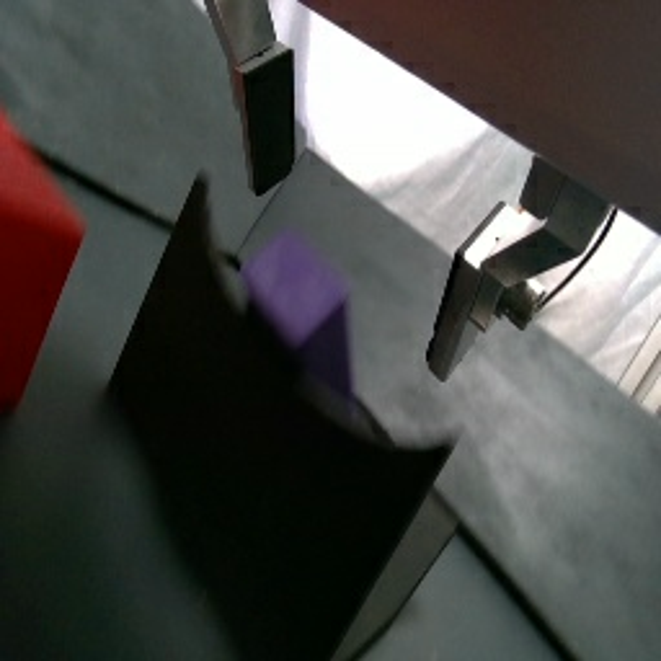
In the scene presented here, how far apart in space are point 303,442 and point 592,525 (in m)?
0.290

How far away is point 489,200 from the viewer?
55.0cm

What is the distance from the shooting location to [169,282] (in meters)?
0.156

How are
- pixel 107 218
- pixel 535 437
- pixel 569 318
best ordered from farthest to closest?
pixel 569 318, pixel 535 437, pixel 107 218

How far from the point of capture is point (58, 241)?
0.374 ft

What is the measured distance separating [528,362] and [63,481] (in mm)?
381

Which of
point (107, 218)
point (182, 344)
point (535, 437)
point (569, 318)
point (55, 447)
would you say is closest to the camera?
point (55, 447)

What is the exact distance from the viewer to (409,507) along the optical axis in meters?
0.097

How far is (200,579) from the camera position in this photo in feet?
0.410

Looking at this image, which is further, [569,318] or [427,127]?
[427,127]

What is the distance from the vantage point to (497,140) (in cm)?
54.4

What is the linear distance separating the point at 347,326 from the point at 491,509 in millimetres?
236

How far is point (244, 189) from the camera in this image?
48.2 centimetres

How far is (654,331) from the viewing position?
1.394 feet

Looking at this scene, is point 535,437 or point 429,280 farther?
point 429,280

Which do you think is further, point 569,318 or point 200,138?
point 569,318

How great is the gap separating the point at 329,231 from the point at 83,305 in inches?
13.00

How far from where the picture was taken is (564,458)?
0.329m

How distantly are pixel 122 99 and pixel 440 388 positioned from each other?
13.46 inches

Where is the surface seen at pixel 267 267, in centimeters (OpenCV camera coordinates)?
(-1.8, -1.6, 12.8)

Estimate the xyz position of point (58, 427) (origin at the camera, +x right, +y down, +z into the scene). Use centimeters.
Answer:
(-8.8, 2.3, 13.3)

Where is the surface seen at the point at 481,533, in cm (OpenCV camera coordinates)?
(11.6, 11.0, 29.4)

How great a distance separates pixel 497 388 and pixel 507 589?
0.133 m
